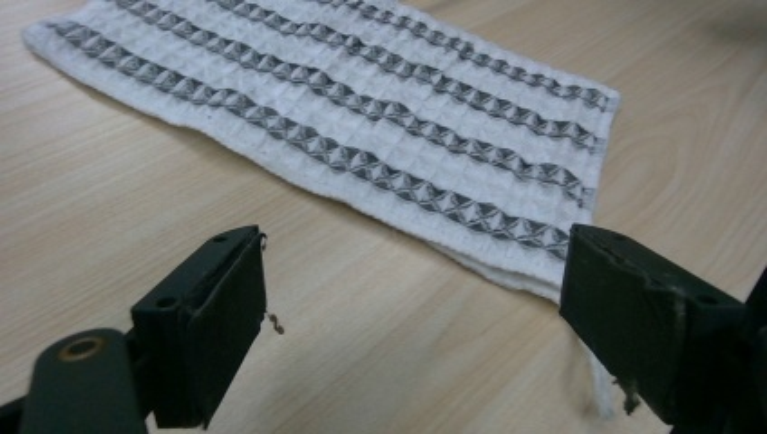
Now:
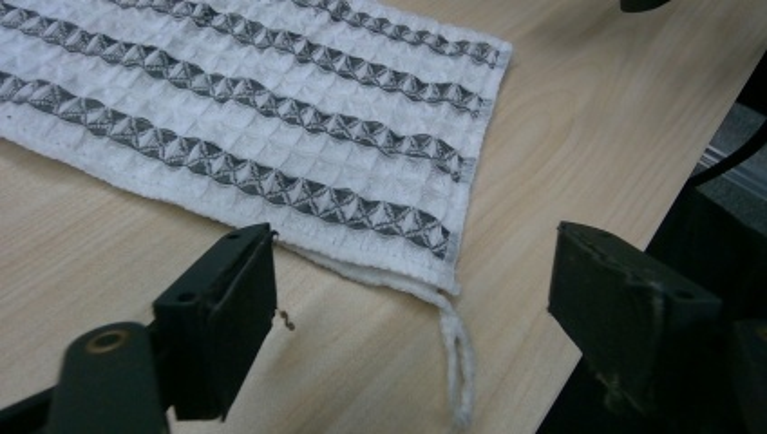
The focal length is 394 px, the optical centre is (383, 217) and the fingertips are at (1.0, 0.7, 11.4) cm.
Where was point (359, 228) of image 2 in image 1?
[502, 238]
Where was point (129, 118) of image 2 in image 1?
[299, 126]
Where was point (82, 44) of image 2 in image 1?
[254, 62]
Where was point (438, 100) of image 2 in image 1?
[559, 135]
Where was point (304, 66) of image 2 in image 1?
[440, 95]
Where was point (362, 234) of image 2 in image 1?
[506, 243]
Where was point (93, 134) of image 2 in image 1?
[272, 137]
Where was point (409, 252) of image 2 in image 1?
[550, 262]
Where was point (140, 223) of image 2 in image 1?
[308, 215]
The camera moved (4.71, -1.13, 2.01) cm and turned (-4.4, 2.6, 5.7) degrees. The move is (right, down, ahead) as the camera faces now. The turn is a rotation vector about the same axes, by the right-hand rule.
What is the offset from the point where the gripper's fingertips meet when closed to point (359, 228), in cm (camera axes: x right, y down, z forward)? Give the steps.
Match in image 1: (502, 238)
Lens distortion: small
With the camera's turn undone = (502, 238) rotated by (4.4, -2.6, -5.7) degrees = (483, 197)
Parallax in x = 483 - 359 = 124 px
Pixels from centre = 483 - 383 = 100 px
Depth = (focal length * move right - pixels from centre * move ahead) / parallax = (394 * 4.71 - 100 * 2.01) / 124 = (1855.74 - 201) / 124 = 1654.74 / 124 = 13.3 cm
Right of the camera = (x - centre x) * depth / focal length = (359 - 383) * 13.3 / 394 = -0.8 cm
Down from the camera = (y - centre y) * depth / focal length = (228 - 217) * 13.3 / 394 = 0.4 cm
Offset = (right, down, depth) - fingertips = (-0.8, 0.4, 13.3) - (1.0, 0.7, 11.4) = (-1.8, -0.3, 1.9) cm
Would closing now pinch that exact spot? no
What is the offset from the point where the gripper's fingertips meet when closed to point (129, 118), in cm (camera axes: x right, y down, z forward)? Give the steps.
Match in image 1: (299, 126)
Lens distortion: small
With the camera's turn undone = (299, 126) rotated by (4.4, -2.6, -5.7) degrees = (268, 102)
Parallax in x = 268 - 129 = 139 px
Pixels from centre = 268 - 383 = -115 px
Depth = (focal length * move right - pixels from centre * move ahead) / parallax = (394 * 4.71 - (-115) * 2.01) / 139 = (1855.74 - (-231.15)) / 139 = 2086.89 / 139 = 15.0 cm
Right of the camera = (x - centre x) * depth / focal length = (129 - 383) * 15.0 / 394 = -9.7 cm
Down from the camera = (y - centre y) * depth / focal length = (118 - 217) * 15.0 / 394 = -3.8 cm
Offset = (right, down, depth) - fingertips = (-9.7, -3.8, 15.0) - (1.0, 0.7, 11.4) = (-10.7, -4.5, 3.6) cm
Would closing now pinch that exact spot? no
